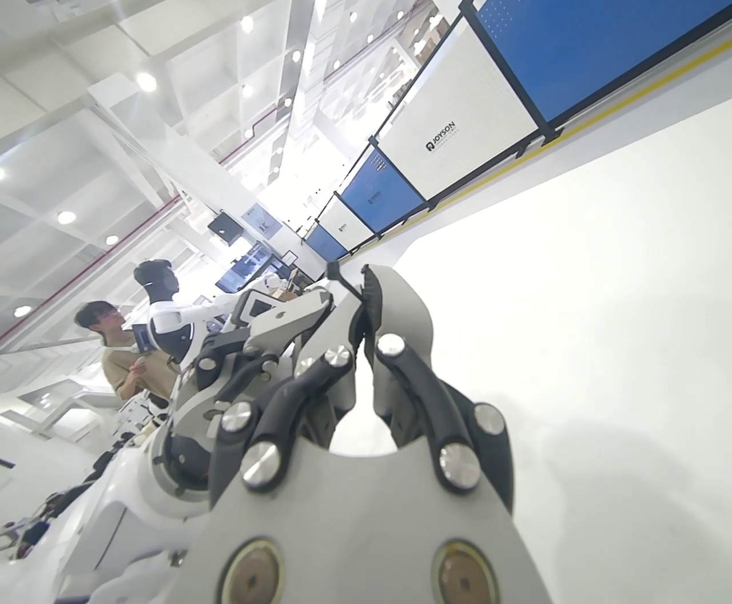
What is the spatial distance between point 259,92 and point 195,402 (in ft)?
21.686

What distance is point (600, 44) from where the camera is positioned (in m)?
1.477

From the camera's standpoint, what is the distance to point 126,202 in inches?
186.81

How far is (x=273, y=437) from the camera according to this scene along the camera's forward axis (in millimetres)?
64

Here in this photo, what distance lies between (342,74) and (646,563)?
7.446 metres

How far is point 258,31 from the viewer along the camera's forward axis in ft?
13.936

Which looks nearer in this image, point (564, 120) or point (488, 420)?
point (488, 420)

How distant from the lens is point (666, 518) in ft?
0.378

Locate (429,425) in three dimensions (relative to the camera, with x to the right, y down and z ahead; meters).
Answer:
(0.015, 0.036, 0.068)

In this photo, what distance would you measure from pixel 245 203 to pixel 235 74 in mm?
2359

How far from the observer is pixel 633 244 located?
0.220m

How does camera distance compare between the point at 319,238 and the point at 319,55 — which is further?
the point at 319,55

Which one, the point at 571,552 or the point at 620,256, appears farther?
the point at 620,256

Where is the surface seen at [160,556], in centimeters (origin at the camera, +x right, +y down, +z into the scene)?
(-16.0, 20.4, 19.1)

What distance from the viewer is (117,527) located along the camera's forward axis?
0.585 feet

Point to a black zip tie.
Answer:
(340, 276)

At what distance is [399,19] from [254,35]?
3.237 m

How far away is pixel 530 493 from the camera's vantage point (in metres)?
0.158
